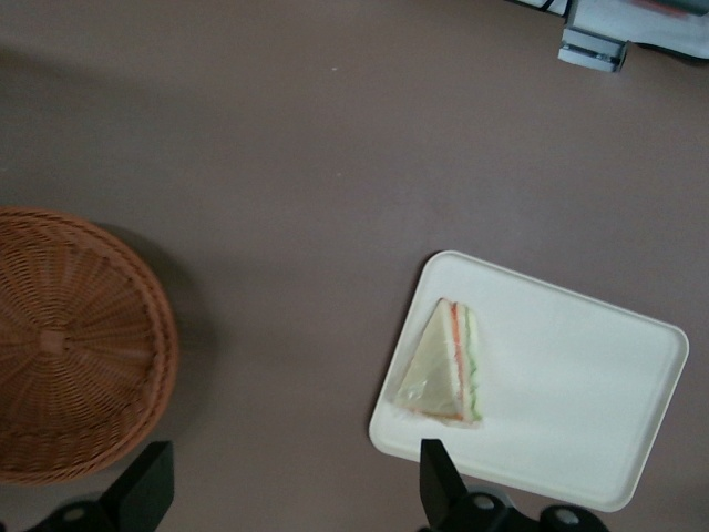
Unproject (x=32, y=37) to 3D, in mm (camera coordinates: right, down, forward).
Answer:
(-354, -256, 468)

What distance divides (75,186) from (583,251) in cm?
61.4

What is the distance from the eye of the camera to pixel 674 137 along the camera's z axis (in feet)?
1.788

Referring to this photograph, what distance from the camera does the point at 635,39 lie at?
0.526m

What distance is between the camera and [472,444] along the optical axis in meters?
0.550

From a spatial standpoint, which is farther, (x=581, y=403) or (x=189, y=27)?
(x=581, y=403)

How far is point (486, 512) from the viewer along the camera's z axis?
9.8cm

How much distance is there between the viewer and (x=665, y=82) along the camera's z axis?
538 millimetres

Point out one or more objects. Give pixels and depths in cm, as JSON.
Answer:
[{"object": "basket", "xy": [78, 343], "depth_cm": 48.5}]

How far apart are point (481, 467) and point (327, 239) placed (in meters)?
0.353

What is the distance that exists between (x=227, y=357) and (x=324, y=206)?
0.214 m

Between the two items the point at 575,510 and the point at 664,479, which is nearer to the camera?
the point at 575,510

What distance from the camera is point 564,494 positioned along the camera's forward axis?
1.856 ft

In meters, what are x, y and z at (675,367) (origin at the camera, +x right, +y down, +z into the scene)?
(0.421, 0.127, 0.566)

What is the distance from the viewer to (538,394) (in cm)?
55.4

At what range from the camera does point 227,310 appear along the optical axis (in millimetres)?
510

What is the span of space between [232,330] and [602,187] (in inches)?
19.43

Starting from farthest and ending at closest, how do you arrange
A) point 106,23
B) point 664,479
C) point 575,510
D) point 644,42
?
point 664,479
point 644,42
point 106,23
point 575,510
